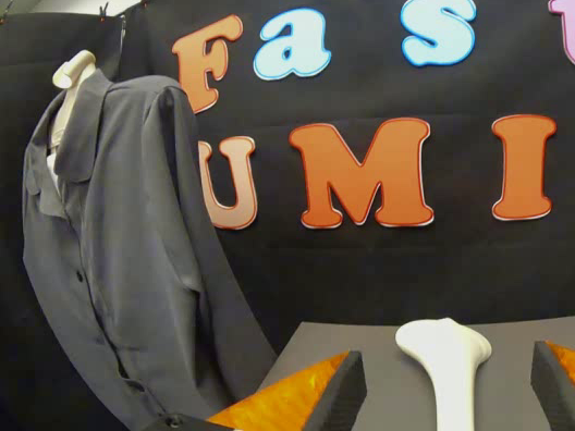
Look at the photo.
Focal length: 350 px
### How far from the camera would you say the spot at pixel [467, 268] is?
About 87.8 cm from the camera.

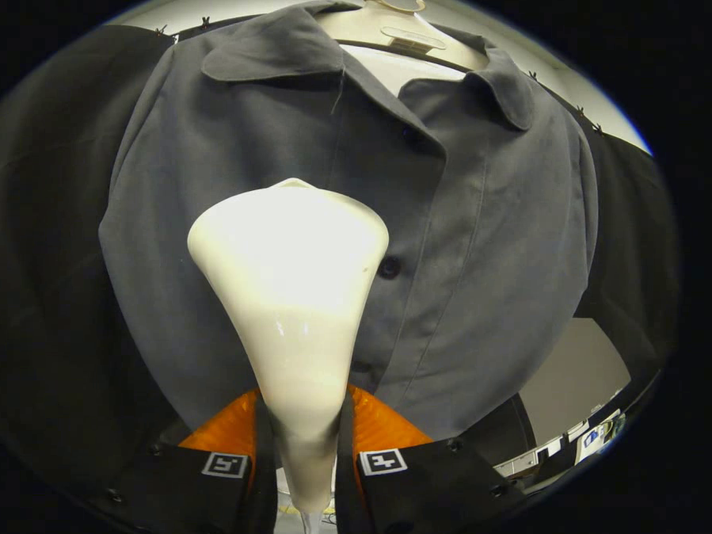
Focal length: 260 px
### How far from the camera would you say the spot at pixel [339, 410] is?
About 10.7 cm from the camera.

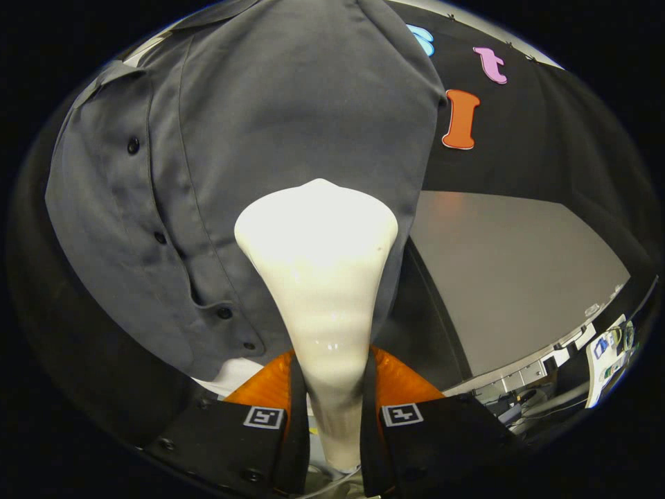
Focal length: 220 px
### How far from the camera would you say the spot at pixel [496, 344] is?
About 14.0 cm from the camera.

